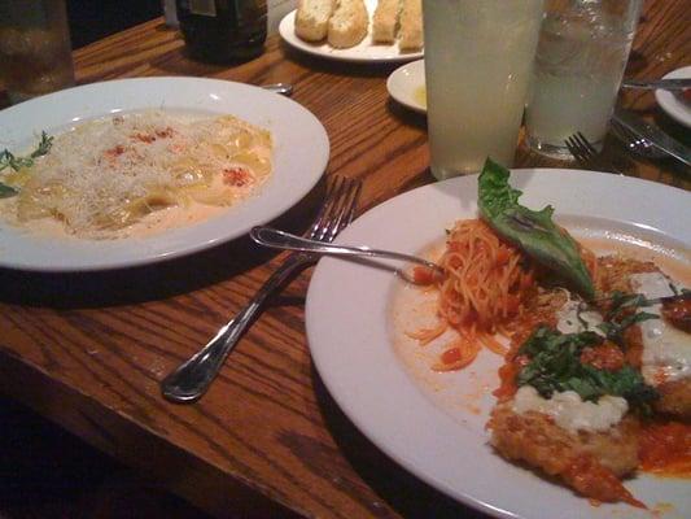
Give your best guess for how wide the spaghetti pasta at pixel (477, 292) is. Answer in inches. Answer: Somewhere near 3.5 in.
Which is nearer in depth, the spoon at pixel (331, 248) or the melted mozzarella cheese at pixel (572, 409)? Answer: Closer: the melted mozzarella cheese
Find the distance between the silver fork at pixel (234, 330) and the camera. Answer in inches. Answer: Around 25.2 in.
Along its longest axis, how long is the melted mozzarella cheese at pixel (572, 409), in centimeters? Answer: 5.8 cm end to end.
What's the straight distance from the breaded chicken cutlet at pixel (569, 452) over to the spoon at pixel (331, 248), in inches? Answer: It comes to 8.1 in.
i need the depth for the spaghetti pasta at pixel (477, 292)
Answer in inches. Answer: Roughly 25.2 in.
